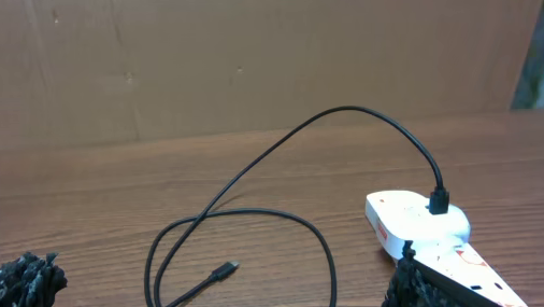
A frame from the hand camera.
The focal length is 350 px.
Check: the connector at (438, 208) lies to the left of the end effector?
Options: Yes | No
No
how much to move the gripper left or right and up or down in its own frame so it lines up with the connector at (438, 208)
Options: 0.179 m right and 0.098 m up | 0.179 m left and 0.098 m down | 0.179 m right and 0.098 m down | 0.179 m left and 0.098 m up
0.179 m right and 0.098 m down
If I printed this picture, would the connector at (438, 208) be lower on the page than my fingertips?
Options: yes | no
no
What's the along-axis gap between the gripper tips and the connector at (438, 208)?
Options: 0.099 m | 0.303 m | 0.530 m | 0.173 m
0.173 m
